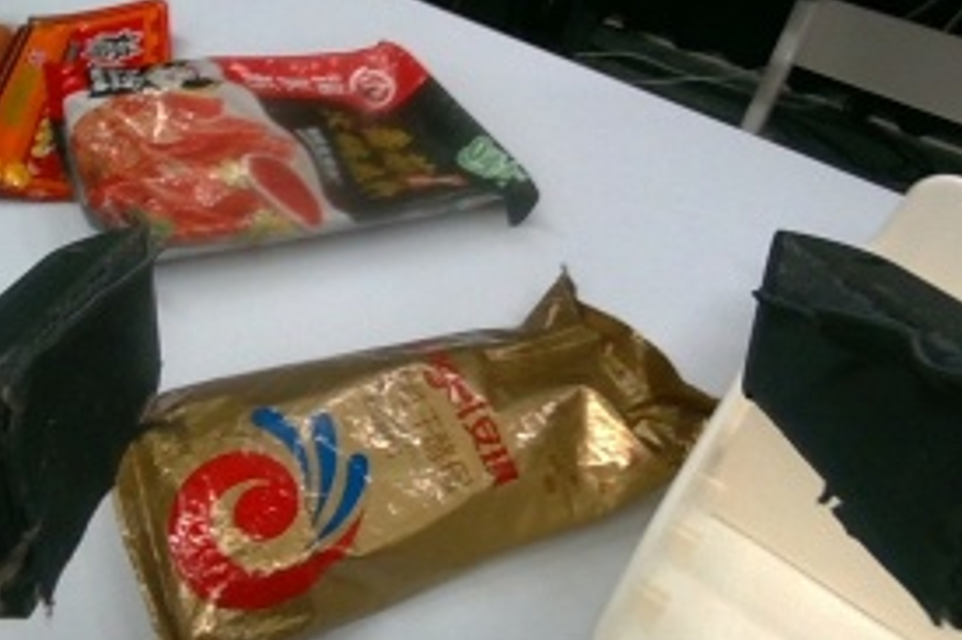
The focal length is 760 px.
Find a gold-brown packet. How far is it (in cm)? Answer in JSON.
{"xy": [334, 477], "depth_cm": 21.6}
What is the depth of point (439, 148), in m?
0.386
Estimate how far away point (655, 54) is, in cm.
216.3
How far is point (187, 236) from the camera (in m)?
0.295
